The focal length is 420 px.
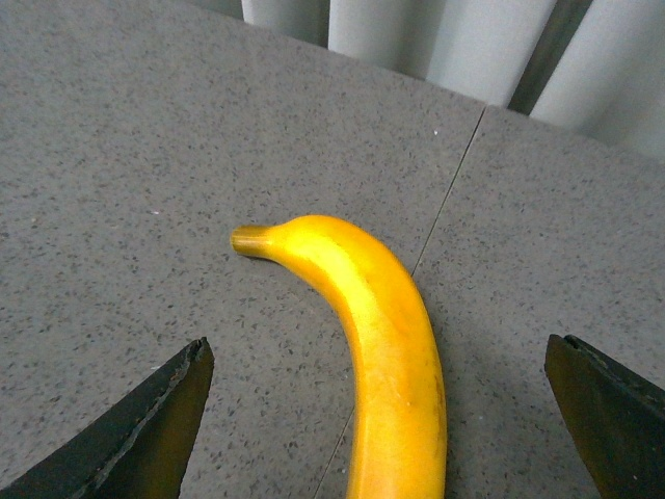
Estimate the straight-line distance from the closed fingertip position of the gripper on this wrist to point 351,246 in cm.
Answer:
10.1

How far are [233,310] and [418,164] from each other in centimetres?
15.5

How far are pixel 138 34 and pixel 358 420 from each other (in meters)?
0.36

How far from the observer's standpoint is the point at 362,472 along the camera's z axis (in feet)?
0.49

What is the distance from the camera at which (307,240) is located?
205 mm

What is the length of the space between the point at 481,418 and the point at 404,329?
0.206 feet

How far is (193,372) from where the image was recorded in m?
0.08

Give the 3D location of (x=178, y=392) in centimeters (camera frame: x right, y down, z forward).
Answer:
(-2.9, 2.6, 7.7)

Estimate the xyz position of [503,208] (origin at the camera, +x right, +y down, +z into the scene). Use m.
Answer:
(0.108, -0.029, 0.262)

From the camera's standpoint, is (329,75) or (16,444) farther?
(329,75)

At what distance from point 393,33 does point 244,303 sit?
249 mm

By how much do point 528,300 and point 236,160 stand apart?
0.655ft

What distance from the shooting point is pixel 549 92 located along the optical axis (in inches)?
11.79

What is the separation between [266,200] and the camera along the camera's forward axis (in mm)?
259

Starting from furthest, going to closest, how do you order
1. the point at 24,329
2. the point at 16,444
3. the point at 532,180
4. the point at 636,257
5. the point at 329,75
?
1. the point at 329,75
2. the point at 532,180
3. the point at 636,257
4. the point at 24,329
5. the point at 16,444

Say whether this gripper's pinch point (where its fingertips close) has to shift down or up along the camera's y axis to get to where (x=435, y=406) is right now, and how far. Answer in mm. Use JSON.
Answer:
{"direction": "down", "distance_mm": 37}

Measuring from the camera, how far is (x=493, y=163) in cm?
28.3

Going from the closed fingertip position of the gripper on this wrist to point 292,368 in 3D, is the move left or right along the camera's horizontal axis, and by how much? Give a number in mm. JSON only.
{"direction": "left", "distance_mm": 28}

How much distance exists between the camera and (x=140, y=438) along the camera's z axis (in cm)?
6.4

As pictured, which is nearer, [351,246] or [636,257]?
[351,246]

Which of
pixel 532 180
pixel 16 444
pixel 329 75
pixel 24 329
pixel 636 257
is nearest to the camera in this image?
pixel 16 444

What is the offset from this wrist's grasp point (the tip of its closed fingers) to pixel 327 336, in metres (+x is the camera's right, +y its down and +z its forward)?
(-0.011, 0.019, 0.111)

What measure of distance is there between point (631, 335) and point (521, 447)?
0.09 m

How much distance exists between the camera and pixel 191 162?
273 mm

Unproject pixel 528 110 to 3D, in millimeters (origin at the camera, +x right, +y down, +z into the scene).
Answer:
(154, -113, 324)

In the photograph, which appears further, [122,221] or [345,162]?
[345,162]

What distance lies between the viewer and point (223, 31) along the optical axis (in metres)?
0.36
